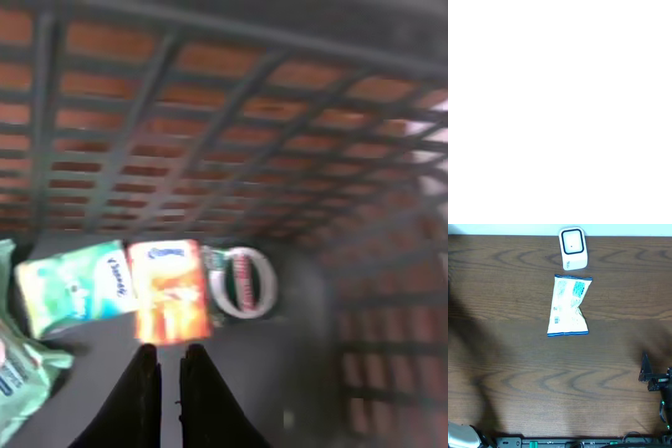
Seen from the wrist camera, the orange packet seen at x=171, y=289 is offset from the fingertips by 0.3 cm to the right.
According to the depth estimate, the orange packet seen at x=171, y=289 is 28.9 cm from the camera.
